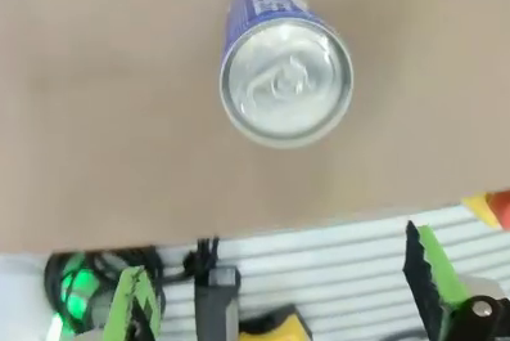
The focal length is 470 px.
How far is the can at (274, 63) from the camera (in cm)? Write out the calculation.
Actual span: about 5.1 cm
Edges: (223, 57), (353, 74)
Apparent span = sqrt((353 - 223)^2 + (74 - 57)^2) = 131 px
Depth = focal length * actual span / apparent span = 470 * 5.1 / 131 = 18.3 cm
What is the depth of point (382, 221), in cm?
53.9
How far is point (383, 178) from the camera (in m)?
0.35
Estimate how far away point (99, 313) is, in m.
0.52
